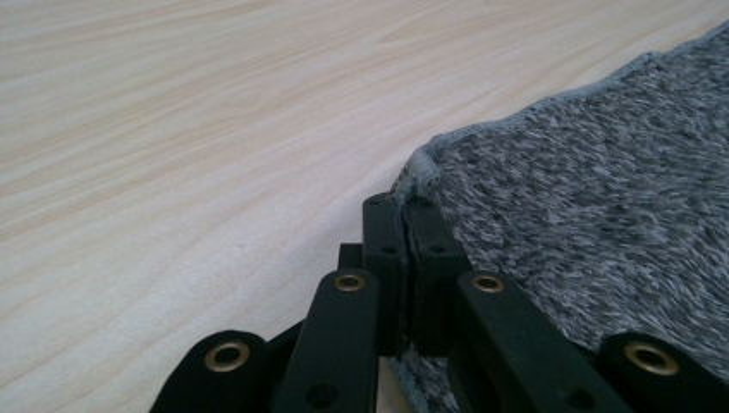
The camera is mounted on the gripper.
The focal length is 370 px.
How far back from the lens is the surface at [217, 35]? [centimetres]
roughly 18.6cm
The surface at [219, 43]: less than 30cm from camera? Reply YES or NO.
YES
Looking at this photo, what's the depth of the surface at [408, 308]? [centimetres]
roughly 8.6cm
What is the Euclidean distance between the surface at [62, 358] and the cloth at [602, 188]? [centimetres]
roughly 19.4cm
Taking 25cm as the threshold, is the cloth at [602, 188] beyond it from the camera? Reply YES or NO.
NO
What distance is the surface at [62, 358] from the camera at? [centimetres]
roughly 11.0cm
